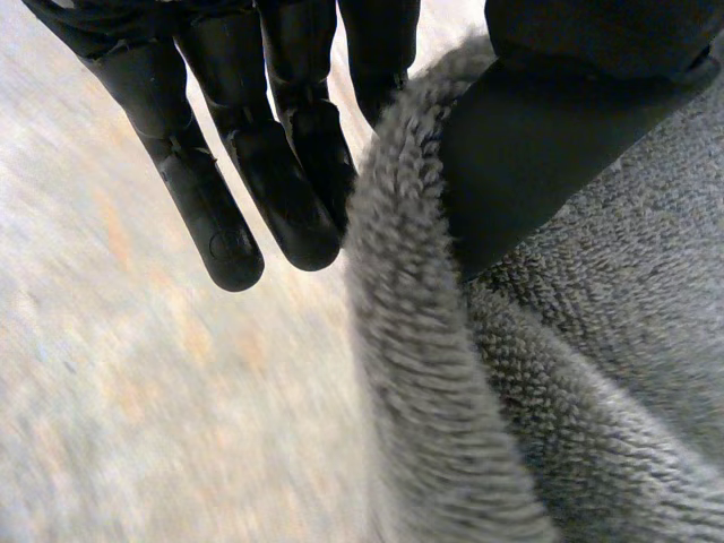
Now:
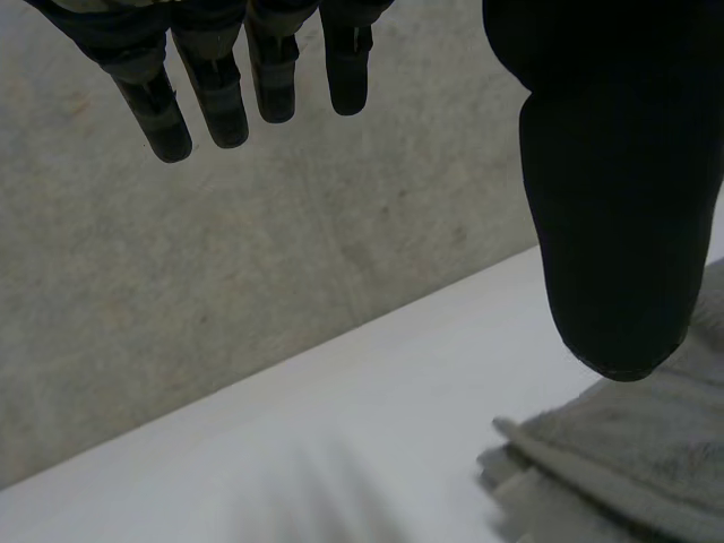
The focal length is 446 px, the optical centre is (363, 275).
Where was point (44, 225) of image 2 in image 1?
[218, 480]
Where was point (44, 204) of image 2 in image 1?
[219, 457]
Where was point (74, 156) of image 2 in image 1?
[248, 402]
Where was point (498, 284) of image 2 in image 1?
out of view
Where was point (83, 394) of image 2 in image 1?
out of view
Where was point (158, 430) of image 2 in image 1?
out of view
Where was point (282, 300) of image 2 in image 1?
out of view
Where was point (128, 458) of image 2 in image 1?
out of view
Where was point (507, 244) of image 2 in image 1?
out of view
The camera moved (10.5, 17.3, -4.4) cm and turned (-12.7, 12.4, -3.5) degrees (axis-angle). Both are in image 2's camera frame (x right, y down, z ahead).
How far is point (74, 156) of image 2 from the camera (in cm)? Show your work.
In image 1: (248, 402)
Lens distortion: small
Corrected for the turn = (248, 402) rotated by (12.7, -12.4, 3.5) degrees = (138, 295)
Disparity in y = 295 − 156 = 139 px
Pixels from centre = 295 − 275 = 20 px
Depth = (focal length × move down − pixels from centre × move ahead) ÷ disparity = (446 × 17.3 − 20 × (-4.4)) ÷ 139 = (7715.8 − (-88)) ÷ 139 = 7803.8 ÷ 139 = 56.1 cm
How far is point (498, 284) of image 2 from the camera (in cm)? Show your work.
In image 1: out of view, so can't triangulate
Depth ≈ 66.1 cm
